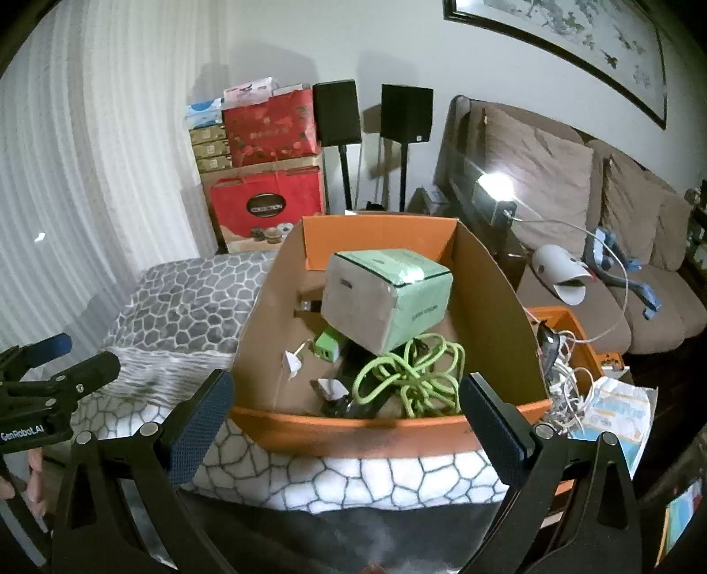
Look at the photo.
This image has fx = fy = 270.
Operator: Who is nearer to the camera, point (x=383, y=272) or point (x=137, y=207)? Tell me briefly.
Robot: Looks like point (x=383, y=272).
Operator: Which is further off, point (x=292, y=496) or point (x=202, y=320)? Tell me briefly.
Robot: Looks like point (x=202, y=320).
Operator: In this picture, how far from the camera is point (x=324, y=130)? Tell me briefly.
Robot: Somewhere near 766 mm.
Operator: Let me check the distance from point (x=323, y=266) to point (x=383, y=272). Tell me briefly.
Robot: My estimate is 211 mm.
